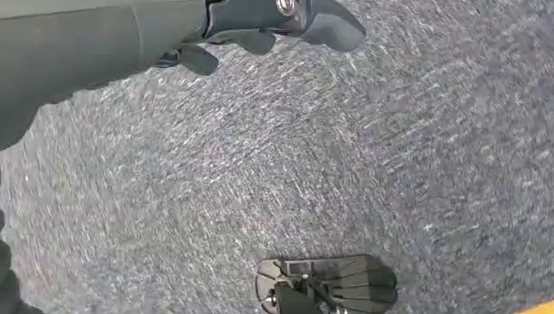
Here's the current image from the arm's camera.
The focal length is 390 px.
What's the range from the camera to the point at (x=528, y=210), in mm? about 303 mm
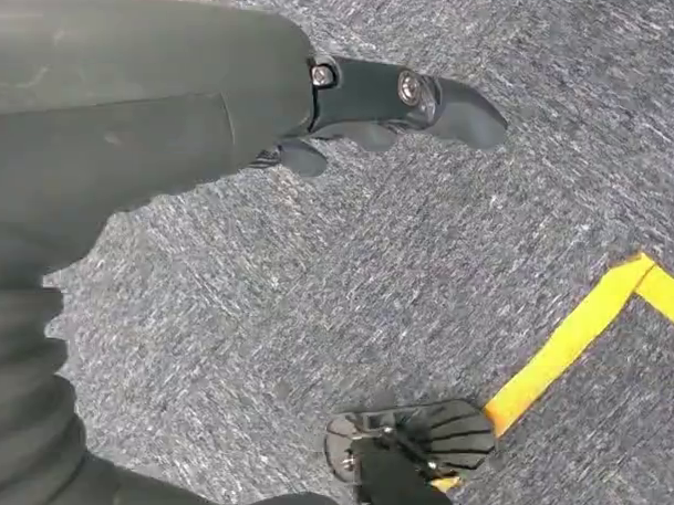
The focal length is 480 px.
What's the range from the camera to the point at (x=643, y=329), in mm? about 294 mm
